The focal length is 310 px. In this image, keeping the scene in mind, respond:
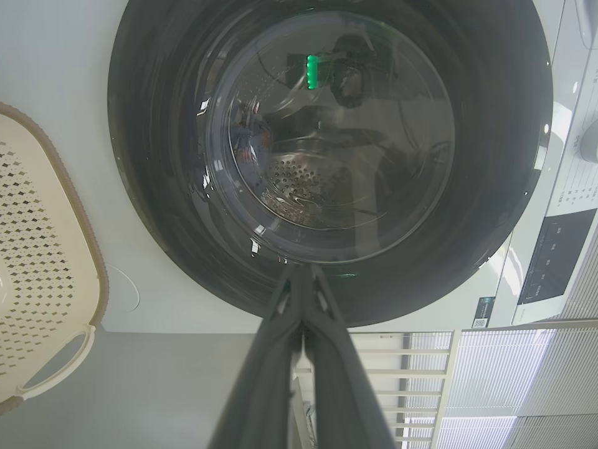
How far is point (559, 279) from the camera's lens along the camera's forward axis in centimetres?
41.5

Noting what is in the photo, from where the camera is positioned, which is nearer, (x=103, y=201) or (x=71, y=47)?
(x=71, y=47)

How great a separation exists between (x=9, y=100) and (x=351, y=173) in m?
0.440

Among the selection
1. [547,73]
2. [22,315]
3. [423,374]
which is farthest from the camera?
[423,374]

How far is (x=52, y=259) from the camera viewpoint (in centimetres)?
40.9

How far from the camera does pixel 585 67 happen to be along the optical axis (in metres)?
0.284

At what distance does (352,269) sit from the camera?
16.20 inches

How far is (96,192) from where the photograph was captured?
16.45 inches

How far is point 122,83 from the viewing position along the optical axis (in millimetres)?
312

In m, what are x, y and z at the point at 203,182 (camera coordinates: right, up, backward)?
(-0.119, 0.052, -0.382)

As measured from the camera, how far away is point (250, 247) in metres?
0.425

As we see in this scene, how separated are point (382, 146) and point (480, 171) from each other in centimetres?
11.4

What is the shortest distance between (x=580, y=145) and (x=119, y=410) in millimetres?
877

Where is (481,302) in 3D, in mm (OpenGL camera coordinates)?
(268, -114, -435)

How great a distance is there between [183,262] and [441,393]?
159.2cm

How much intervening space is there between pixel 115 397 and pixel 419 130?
2.387 ft

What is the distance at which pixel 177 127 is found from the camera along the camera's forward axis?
340mm

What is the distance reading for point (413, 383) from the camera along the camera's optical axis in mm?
1490

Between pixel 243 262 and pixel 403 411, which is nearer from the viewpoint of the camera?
pixel 243 262

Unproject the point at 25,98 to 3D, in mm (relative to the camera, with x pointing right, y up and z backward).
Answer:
(-338, 156, -365)

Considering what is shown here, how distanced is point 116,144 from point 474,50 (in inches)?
15.21

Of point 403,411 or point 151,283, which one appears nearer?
point 151,283

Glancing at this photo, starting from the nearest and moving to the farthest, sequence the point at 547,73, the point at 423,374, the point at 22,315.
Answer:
the point at 547,73 → the point at 22,315 → the point at 423,374
